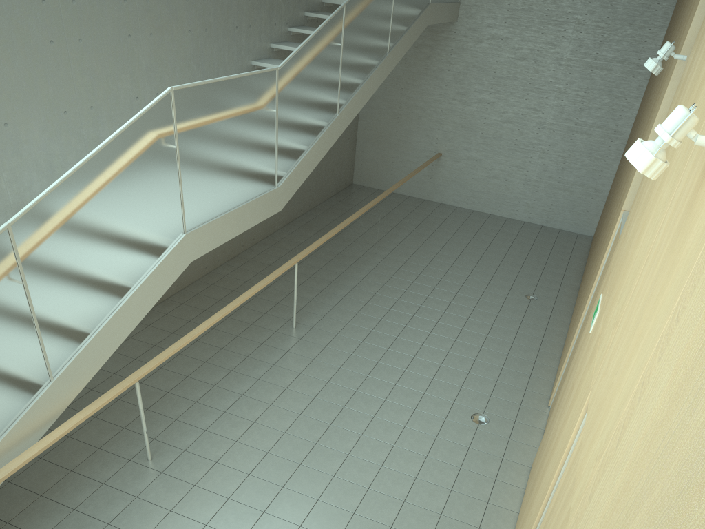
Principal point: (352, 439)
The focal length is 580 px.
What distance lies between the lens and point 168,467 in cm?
495

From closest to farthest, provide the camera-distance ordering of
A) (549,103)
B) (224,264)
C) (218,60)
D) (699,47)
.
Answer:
1. (699,47)
2. (218,60)
3. (224,264)
4. (549,103)

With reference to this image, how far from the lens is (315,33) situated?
5.55 meters

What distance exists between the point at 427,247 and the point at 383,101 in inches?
132

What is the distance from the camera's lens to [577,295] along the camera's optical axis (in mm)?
8242

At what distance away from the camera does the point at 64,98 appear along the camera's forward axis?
16.5 ft

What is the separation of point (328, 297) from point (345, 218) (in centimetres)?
309

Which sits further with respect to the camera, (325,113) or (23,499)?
(325,113)

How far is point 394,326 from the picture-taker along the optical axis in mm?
7237

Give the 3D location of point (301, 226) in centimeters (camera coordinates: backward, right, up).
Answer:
(-958, -83, 349)

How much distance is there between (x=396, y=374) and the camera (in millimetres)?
6392

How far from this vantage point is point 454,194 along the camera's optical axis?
11.0 metres

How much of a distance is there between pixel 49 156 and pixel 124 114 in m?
1.03

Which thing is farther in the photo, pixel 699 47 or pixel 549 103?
pixel 549 103

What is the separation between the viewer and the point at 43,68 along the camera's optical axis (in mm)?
4771

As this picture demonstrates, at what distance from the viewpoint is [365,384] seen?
244 inches

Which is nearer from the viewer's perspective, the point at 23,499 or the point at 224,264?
the point at 23,499

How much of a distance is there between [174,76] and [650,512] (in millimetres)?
6913

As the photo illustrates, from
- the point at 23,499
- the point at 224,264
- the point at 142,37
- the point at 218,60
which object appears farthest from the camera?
the point at 224,264

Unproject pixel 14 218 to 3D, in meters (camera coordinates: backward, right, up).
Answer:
(-3.22, -1.86, 1.22)

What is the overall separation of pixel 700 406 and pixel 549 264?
909 centimetres

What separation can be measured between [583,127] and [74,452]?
30.7 feet

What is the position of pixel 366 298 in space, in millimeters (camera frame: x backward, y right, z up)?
(-7753, 187, 1869)
